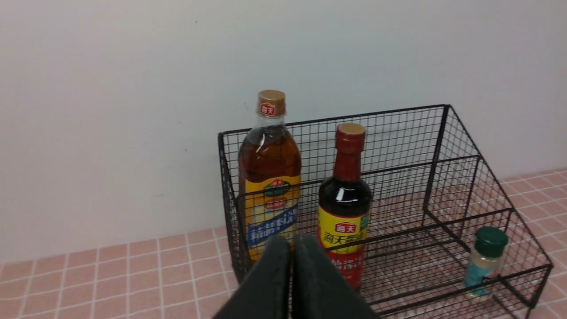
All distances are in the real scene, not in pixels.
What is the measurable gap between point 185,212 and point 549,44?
724 mm

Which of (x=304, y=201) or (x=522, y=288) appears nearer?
(x=522, y=288)

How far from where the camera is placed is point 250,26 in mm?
560

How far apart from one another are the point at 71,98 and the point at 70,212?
0.196 m

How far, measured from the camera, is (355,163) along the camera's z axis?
0.448 m

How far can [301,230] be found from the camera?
28.37 inches

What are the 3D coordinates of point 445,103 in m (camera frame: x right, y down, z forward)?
(0.292, -0.112, 0.734)

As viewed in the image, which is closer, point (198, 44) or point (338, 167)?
point (338, 167)

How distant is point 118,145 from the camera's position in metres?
0.597

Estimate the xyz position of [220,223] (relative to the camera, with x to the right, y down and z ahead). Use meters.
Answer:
(-0.118, 0.107, 0.729)

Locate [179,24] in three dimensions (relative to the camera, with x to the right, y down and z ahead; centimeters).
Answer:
(-14.1, -18.6, 53.3)

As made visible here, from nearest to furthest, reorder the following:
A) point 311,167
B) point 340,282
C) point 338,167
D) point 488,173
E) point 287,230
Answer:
point 340,282 → point 338,167 → point 287,230 → point 311,167 → point 488,173

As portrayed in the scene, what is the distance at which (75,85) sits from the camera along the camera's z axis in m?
0.537

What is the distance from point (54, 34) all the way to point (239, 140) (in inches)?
11.26

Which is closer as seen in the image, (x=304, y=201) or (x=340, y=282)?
(x=340, y=282)

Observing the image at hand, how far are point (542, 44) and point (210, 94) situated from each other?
605 millimetres

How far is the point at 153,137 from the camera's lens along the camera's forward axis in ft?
1.992

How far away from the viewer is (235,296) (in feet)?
0.267

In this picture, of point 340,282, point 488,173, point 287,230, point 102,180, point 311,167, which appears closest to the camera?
point 340,282

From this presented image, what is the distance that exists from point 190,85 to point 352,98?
10.44 inches

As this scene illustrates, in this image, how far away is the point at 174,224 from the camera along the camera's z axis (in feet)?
2.307

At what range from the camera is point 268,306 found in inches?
3.03

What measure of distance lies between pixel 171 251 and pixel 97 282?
0.117 m
